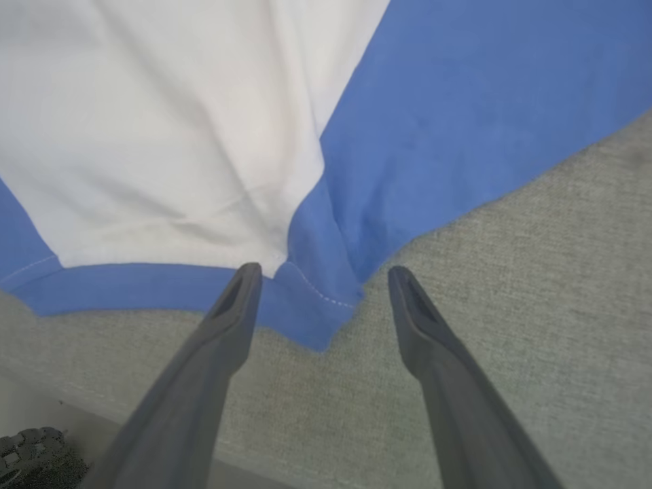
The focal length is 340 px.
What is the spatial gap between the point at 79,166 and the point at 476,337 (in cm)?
17.7

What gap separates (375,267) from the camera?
124 millimetres

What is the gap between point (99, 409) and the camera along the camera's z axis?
5.67 inches

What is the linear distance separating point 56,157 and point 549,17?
0.21 m

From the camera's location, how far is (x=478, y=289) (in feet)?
0.40

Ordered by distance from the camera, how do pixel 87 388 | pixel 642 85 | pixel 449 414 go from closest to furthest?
1. pixel 449 414
2. pixel 642 85
3. pixel 87 388

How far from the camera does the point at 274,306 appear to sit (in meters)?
0.12

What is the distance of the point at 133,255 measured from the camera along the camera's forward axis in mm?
142

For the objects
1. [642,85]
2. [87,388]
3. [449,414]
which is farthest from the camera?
[87,388]

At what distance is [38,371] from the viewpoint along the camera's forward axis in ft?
0.49

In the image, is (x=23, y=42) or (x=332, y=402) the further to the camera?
(x=23, y=42)

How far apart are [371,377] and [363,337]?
0.050 ft

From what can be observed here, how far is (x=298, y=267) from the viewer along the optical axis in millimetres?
119

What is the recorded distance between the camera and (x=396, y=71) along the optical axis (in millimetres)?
130

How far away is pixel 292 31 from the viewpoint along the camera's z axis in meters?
0.13

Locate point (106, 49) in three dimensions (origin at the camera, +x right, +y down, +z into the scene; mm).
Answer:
(-100, -89, 146)

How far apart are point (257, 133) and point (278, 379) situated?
0.10 m

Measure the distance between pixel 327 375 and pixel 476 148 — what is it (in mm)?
102

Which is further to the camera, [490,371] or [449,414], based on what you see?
[490,371]

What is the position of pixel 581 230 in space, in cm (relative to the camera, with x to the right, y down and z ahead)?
(9.0, -0.5, 12.0)

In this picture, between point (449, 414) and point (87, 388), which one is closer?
point (449, 414)

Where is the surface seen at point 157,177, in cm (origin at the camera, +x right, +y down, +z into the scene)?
(-7.1, -2.8, 13.8)

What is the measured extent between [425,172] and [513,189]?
0.104 feet
